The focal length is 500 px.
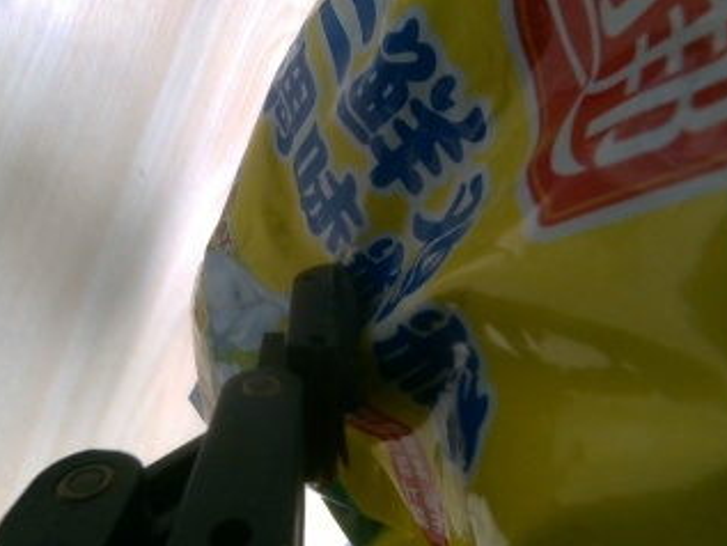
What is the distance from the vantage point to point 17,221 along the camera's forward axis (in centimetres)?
17.3

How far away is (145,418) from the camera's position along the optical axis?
255 mm

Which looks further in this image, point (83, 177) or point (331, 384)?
point (83, 177)

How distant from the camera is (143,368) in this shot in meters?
0.244

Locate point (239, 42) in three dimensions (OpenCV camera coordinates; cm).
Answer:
(-6.2, -11.6, 24.5)

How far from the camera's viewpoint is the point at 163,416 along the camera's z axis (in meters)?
0.266

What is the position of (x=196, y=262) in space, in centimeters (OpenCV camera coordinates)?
(-8.9, -0.5, 25.8)

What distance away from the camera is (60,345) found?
0.202m

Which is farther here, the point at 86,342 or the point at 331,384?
the point at 86,342

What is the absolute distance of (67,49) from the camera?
173 mm

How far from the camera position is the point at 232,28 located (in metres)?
0.239

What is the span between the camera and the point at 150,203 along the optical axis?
0.730 feet

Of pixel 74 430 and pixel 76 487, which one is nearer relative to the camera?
pixel 76 487

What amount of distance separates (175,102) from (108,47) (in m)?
0.038

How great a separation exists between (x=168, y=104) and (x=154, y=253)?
69 millimetres

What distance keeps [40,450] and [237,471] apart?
204 millimetres

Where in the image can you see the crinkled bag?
[551, 342]
